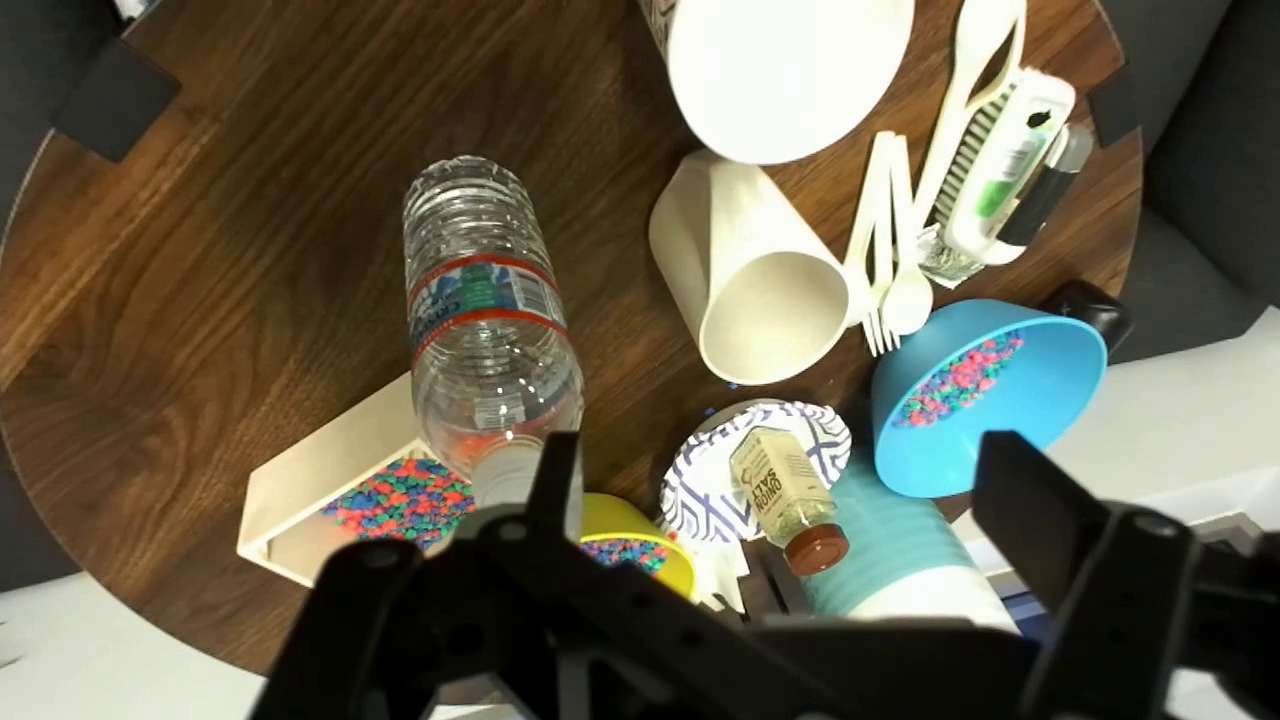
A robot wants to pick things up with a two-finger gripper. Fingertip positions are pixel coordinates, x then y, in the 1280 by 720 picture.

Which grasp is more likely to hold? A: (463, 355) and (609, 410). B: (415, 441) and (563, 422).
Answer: B

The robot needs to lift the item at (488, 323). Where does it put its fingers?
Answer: [[401, 439], [577, 419]]

